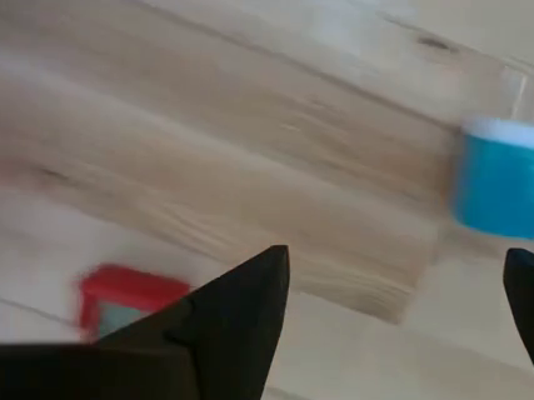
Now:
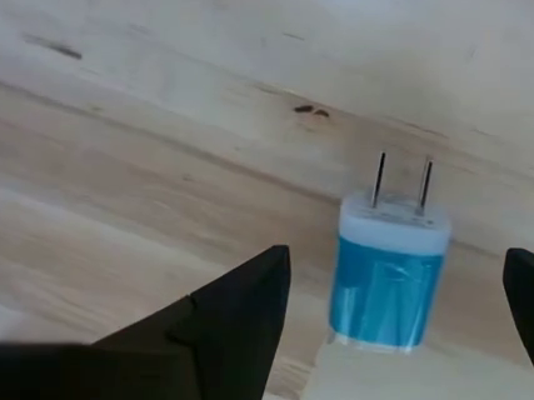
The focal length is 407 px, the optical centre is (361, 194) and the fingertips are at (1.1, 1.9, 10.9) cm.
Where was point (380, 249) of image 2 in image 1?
[514, 145]
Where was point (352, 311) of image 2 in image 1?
[487, 203]
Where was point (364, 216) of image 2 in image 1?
[500, 120]
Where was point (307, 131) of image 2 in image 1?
[431, 63]
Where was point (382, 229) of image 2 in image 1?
[515, 130]
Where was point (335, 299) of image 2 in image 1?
[469, 195]
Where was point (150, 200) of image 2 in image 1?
[281, 123]
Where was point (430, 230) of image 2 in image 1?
out of view
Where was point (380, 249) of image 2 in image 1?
[515, 145]
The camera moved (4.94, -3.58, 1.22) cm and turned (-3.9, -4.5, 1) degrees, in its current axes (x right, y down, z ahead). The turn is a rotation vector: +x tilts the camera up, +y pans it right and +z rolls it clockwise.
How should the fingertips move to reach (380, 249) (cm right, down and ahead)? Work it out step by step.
Same point in image 1: (514, 145)
Lens distortion: small
Without the rotation = (514, 145) rotated by (3.9, 4.5, -1) degrees = (552, 111)
Disparity in x = 552 - 380 = 172 px
Pixels from centre = 552 - 361 = 191 px
Depth = (focal length · move right - pixels from centre · move ahead) / disparity = (407 · 4.94 - 191 · 1.22) / 172 = (2010.58 - 233.02) / 172 = 1777.56 / 172 = 10.3 cm
Right of the camera = (x - centre x) · depth / focal length = (380 - 361) · 10.3 / 407 = 0.5 cm
Down from the camera = (y - centre y) · depth / focal length = (249 - 194) · 10.3 / 407 = 1.4 cm
Offset = (right, down, depth) - fingertips = (0.5, 1.4, 10.3) - (1.1, 1.9, 10.9) = (-0.6, -0.5, -0.6) cm
Between the fingers? yes
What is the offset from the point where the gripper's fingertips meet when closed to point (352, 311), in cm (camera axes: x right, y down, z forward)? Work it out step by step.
Same point in image 1: (487, 203)
Lens distortion: small
Without the rotation = (487, 203) rotated by (3.9, 4.5, -1) degrees = (523, 173)
Disparity in x = 523 - 352 = 171 px
Pixels from centre = 523 - 361 = 162 px
Depth = (focal length · move right - pixels from centre · move ahead) / disparity = (407 · 4.94 - 162 · 1.22) / 171 = (2010.58 - 197.64) / 171 = 1812.94 / 171 = 10.6 cm
Right of the camera = (x - centre x) · depth / focal length = (352 - 361) · 10.6 / 407 = -0.2 cm
Down from the camera = (y - centre y) · depth / focal length = (311 - 194) · 10.6 / 407 = 3.0 cm
Offset = (right, down, depth) - fingertips = (-0.2, 3.0, 10.6) - (1.1, 1.9, 10.9) = (-1.3, 1.1, -0.3) cm
Between the fingers? maybe
